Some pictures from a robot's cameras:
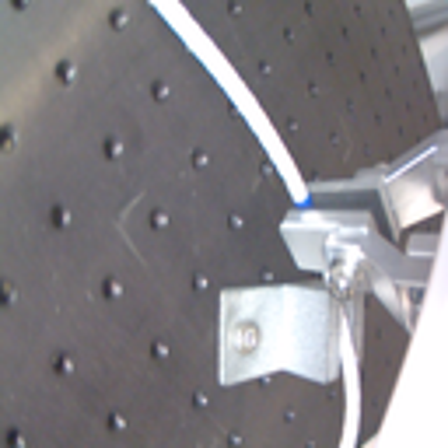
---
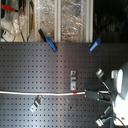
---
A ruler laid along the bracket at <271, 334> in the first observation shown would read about 4.7 cm.
